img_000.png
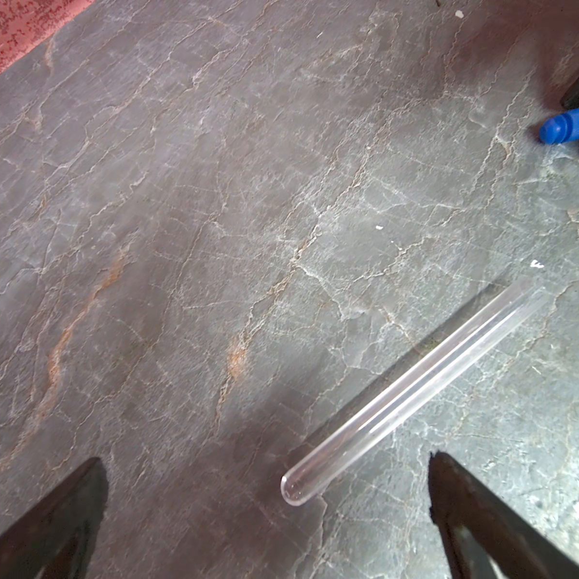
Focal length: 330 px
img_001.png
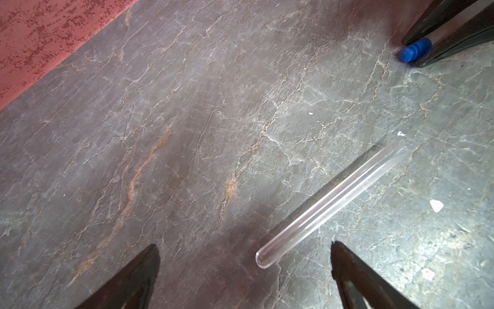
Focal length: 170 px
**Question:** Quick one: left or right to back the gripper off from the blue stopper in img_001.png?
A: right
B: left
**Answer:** B

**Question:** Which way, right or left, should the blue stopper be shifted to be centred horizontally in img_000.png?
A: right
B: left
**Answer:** B

